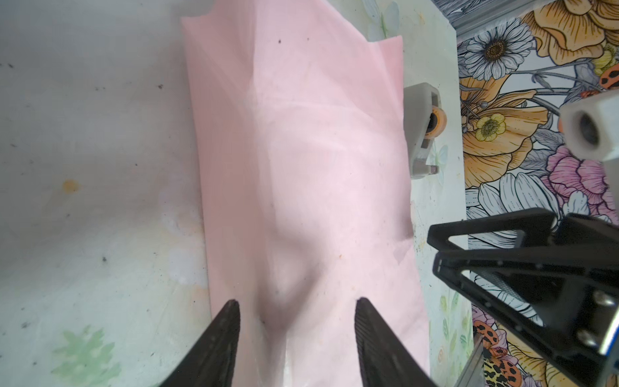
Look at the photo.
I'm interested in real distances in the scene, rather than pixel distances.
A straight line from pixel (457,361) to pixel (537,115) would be 51.7 cm long.
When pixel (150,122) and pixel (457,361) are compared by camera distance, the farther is pixel (457,361).
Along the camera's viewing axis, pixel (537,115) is 50.7 cm out.
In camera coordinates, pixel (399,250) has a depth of 16.4 cm.
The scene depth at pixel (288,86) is 9.3 cm.
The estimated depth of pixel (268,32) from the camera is 8.8 cm.
